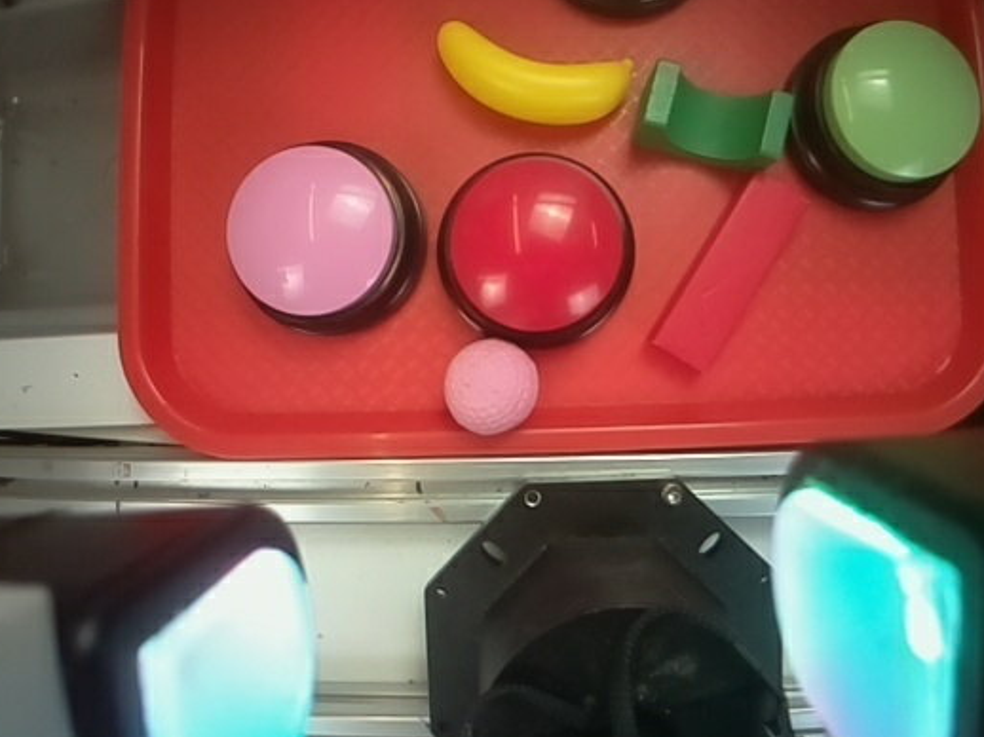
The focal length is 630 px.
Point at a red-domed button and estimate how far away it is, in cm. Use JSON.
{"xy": [536, 247], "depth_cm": 25.9}
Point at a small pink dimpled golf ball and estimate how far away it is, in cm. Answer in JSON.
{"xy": [489, 384], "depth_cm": 25.4}
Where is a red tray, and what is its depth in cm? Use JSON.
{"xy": [297, 8], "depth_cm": 28.8}
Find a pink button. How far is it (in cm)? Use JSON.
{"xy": [316, 234], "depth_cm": 25.2}
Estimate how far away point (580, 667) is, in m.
0.187
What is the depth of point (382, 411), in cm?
28.1
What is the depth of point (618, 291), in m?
0.271
